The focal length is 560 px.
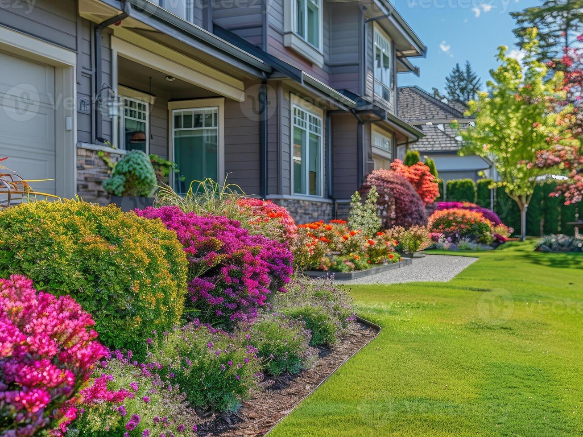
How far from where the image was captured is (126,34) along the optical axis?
817 cm

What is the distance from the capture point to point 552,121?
66.0 feet

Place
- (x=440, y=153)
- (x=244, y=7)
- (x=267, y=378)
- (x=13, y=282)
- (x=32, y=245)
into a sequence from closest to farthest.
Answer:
1. (x=13, y=282)
2. (x=32, y=245)
3. (x=267, y=378)
4. (x=244, y=7)
5. (x=440, y=153)

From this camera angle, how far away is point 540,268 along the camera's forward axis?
11969mm

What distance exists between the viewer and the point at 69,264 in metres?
2.96

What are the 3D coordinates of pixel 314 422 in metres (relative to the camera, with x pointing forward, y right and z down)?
(3.29, 0.14, 1.21)

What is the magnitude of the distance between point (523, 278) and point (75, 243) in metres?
8.80

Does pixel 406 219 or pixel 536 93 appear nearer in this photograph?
pixel 406 219

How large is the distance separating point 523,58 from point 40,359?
23.1m

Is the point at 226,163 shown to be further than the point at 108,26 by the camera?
Yes

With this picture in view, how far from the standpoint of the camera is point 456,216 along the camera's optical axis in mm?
18055

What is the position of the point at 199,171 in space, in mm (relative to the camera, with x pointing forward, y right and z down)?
(11788, -1959, -999)

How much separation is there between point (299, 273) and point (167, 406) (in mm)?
6108

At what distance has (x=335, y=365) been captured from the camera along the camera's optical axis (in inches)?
180

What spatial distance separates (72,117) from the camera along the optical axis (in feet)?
22.8

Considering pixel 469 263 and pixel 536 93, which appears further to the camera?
pixel 536 93

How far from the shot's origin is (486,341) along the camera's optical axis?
5286mm

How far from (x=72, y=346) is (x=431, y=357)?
339 cm

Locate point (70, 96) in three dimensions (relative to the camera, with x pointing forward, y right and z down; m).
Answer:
(7.05, -2.81, -1.54)

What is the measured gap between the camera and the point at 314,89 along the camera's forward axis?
12143mm

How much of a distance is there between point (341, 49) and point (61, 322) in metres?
15.1

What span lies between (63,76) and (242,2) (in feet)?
21.2

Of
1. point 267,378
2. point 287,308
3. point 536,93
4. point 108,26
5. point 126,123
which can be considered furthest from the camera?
point 536,93
